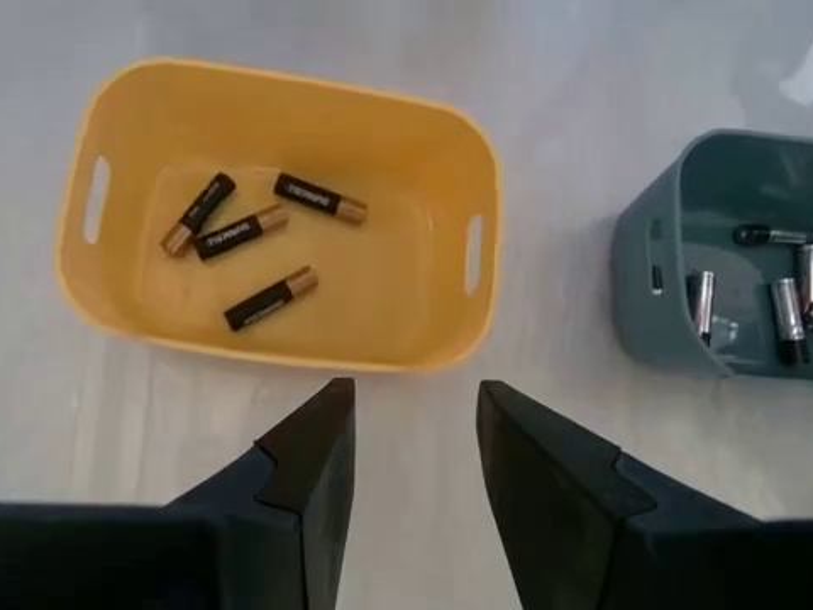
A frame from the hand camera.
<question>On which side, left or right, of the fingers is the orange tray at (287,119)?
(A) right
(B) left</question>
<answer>(B) left</answer>
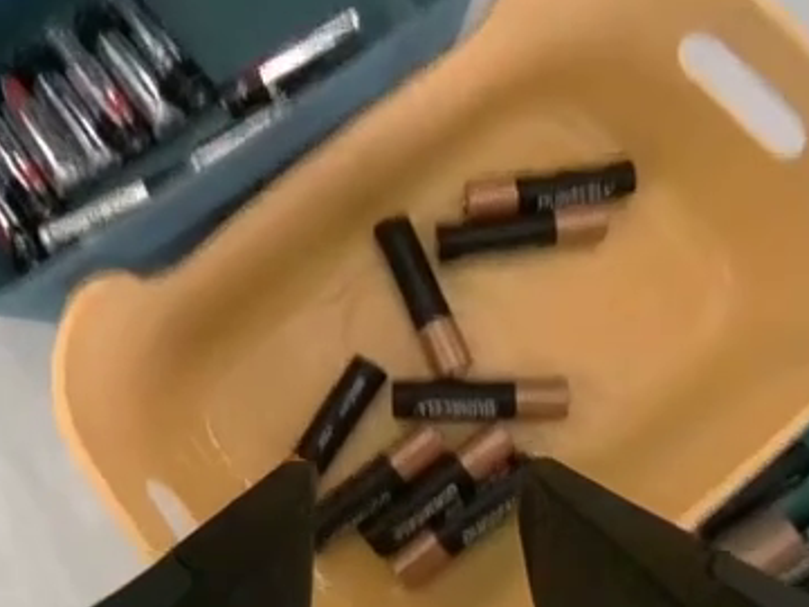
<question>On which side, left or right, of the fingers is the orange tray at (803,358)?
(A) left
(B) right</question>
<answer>(B) right</answer>
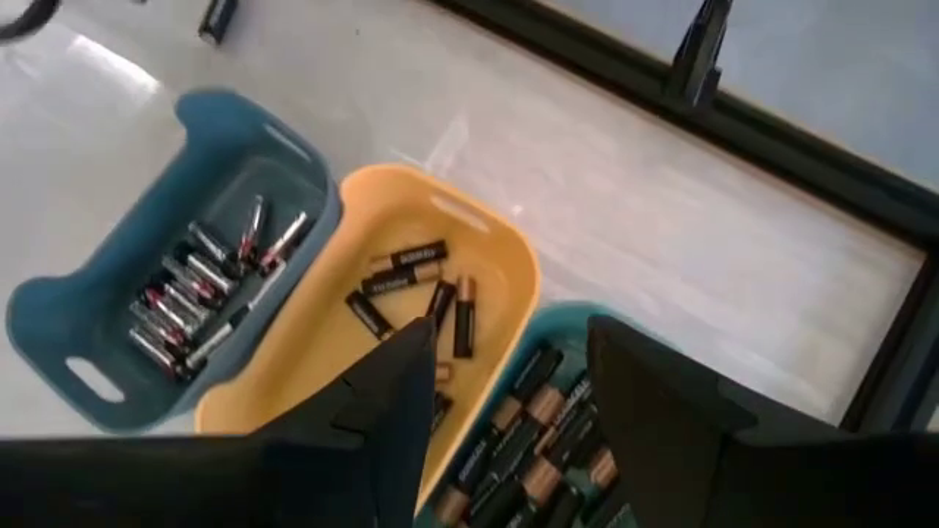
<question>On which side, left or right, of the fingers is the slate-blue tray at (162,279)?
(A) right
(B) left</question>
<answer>(B) left</answer>
